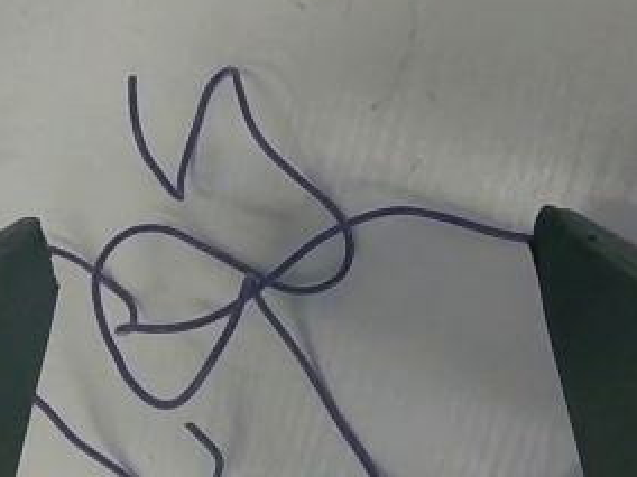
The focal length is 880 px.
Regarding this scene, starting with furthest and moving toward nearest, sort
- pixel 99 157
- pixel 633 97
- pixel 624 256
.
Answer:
pixel 99 157 > pixel 633 97 > pixel 624 256

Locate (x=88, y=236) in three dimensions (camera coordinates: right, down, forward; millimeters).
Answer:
(-62, -1, 238)

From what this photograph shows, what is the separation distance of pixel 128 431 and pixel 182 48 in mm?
101

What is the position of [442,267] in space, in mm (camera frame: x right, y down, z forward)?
(28, 6, 202)

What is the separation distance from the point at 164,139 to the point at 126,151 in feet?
0.04

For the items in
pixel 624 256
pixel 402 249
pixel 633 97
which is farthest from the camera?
pixel 402 249

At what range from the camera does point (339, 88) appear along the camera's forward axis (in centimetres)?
20.9

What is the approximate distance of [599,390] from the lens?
125 millimetres

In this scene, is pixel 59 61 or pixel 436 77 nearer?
pixel 436 77

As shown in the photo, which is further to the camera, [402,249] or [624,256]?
[402,249]

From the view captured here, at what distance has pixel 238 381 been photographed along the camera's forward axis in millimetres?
222

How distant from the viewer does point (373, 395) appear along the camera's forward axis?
0.21m

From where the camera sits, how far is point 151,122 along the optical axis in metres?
0.23

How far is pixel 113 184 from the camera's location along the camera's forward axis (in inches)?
9.23

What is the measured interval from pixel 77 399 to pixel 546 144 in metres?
0.14

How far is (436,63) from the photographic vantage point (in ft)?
0.66

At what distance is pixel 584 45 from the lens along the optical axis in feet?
0.62

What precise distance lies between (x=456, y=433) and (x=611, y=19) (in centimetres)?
9.8

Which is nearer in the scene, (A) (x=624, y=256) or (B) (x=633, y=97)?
(A) (x=624, y=256)

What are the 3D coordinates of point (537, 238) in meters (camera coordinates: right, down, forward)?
(0.046, 0.000, 0.188)

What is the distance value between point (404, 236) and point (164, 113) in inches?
2.84

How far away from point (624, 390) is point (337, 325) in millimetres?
103

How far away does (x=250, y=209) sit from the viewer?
0.22 metres
